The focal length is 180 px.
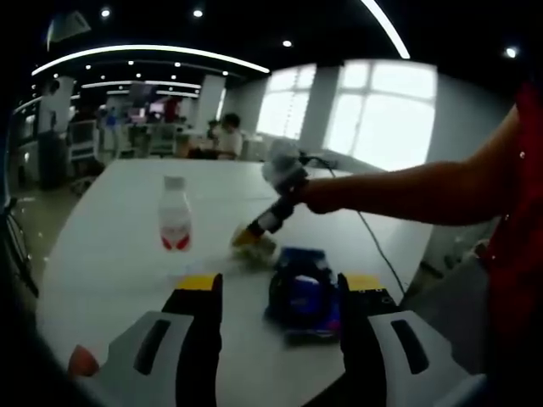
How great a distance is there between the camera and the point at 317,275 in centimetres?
27.8

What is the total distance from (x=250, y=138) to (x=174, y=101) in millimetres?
3807

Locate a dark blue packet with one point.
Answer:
(304,292)

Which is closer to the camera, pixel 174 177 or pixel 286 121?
pixel 174 177

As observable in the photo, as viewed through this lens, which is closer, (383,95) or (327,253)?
(327,253)

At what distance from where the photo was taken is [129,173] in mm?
599

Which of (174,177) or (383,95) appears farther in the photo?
(383,95)

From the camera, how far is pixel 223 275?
29.4 cm

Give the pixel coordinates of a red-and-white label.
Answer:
(176, 236)

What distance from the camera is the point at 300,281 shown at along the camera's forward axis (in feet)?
0.90

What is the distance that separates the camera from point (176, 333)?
0.160ft

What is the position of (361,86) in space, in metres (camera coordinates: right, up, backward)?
(1.337, 1.826, -2.291)

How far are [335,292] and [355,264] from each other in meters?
0.17

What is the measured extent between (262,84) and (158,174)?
4767 millimetres

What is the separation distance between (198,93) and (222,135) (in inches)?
151.70

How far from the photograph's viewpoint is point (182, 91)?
4.58m

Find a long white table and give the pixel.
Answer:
(110, 254)

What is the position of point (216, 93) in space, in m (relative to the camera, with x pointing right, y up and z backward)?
(-1.970, 3.356, -4.785)

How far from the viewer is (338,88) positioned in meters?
2.62

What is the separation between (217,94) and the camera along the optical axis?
15.770 ft

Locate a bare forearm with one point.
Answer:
(424,191)
